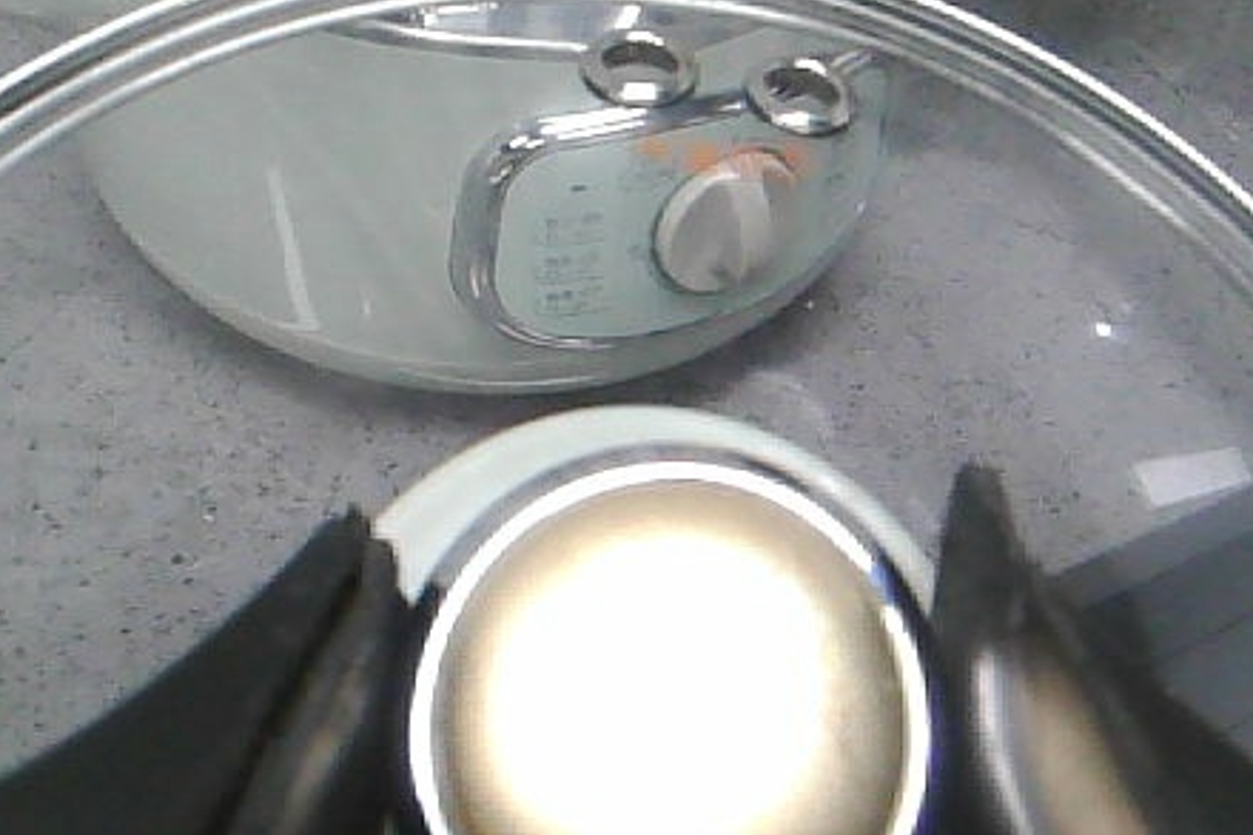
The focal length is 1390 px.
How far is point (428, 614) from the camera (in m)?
0.107
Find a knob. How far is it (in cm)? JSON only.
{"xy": [724, 226], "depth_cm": 33.5}
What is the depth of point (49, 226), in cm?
43.1
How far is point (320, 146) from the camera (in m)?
0.318
